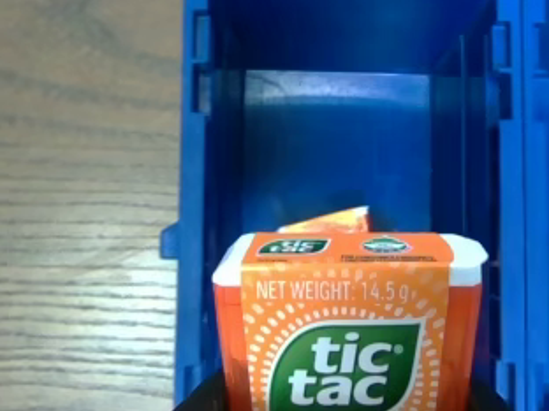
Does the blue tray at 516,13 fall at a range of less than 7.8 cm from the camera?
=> no
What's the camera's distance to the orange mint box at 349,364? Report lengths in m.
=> around 0.080 m
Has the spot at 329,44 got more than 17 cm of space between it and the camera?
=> yes
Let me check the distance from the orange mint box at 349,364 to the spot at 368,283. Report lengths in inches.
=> around 0.5 in
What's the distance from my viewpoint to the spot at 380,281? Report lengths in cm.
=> around 7.8 cm
